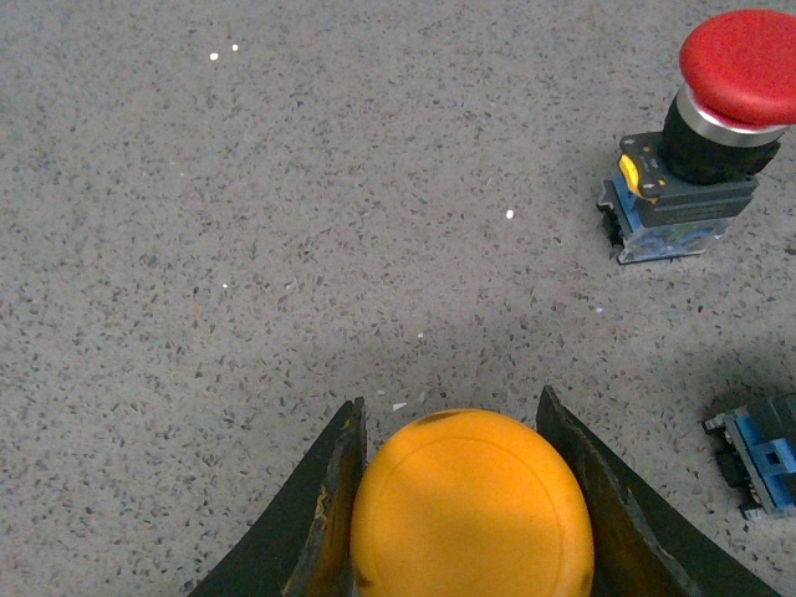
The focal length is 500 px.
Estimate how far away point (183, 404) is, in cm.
16.7
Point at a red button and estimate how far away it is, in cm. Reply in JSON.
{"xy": [739, 55], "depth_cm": 12.1}
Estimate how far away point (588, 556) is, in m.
0.07
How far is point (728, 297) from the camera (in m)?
0.17
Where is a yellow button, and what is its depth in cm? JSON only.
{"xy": [470, 506], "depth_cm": 7.4}
